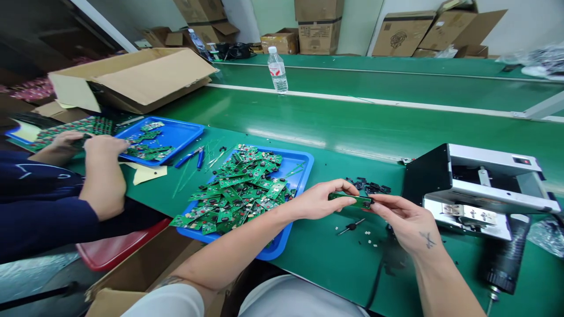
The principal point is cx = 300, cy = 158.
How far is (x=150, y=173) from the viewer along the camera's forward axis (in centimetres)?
46.6

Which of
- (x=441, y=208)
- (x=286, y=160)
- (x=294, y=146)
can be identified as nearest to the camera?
(x=441, y=208)

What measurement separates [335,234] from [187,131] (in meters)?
0.711

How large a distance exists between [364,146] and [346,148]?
6.5cm

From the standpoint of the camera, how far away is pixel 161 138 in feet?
1.865

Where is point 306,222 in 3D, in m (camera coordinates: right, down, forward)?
(0.014, 0.199, 0.325)

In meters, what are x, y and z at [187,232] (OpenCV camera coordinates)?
(-0.259, 0.224, 0.315)

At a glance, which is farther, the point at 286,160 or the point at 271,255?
the point at 286,160

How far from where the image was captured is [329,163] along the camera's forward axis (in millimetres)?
432

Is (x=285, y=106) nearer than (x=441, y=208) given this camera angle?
No

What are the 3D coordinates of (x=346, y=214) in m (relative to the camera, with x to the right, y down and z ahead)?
(0.112, 0.179, 0.334)

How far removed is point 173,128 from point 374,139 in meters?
0.824

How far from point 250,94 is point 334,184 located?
0.870 metres

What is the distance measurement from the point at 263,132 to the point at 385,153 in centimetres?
44.7

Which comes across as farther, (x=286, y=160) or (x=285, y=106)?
(x=285, y=106)

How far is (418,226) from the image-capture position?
210 mm

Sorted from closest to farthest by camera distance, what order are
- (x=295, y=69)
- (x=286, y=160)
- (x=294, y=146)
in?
(x=286, y=160) → (x=294, y=146) → (x=295, y=69)

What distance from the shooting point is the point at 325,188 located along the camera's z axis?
250 millimetres

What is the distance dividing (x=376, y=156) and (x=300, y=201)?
13.27 inches

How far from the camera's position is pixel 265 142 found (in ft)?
1.646

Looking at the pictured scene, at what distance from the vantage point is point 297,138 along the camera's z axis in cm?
51.3

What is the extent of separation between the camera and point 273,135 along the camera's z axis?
0.527 meters

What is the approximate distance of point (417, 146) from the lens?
1.522 ft
